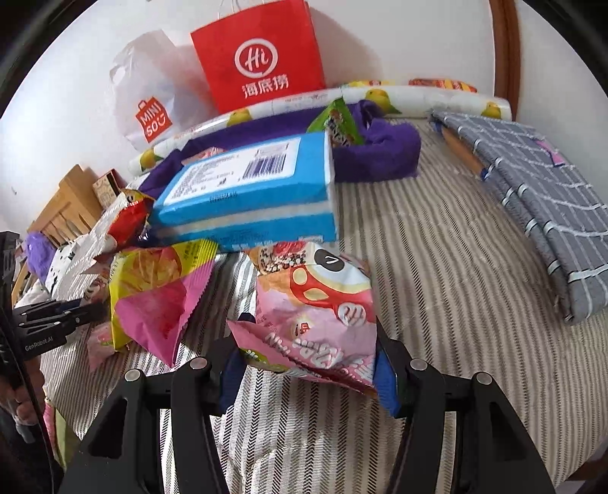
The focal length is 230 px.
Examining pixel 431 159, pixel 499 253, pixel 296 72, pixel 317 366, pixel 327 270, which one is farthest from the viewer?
pixel 296 72

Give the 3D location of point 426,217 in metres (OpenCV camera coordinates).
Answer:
(0.098, -0.034, 0.175)

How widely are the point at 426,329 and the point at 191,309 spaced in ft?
0.46

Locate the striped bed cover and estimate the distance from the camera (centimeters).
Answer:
[437, 266], 14.3 centimeters

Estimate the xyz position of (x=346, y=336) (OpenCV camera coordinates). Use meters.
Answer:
(0.014, 0.029, 0.084)

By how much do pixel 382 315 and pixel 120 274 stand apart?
0.550 ft

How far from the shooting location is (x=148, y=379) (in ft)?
0.21

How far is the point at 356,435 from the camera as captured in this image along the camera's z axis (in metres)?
0.09

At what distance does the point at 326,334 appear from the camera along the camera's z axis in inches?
3.36

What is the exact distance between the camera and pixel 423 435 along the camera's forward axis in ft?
0.14

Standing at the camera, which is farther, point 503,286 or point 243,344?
point 503,286

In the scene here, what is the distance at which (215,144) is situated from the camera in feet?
1.25

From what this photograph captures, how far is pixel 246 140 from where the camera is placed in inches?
14.55

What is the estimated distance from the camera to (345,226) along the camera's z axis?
0.18 meters

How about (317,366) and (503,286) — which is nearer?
(317,366)

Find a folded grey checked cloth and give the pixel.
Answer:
[540,190]

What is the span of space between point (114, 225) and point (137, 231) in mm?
23

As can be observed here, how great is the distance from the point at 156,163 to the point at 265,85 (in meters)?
0.30

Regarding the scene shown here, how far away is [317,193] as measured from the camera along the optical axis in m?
0.14
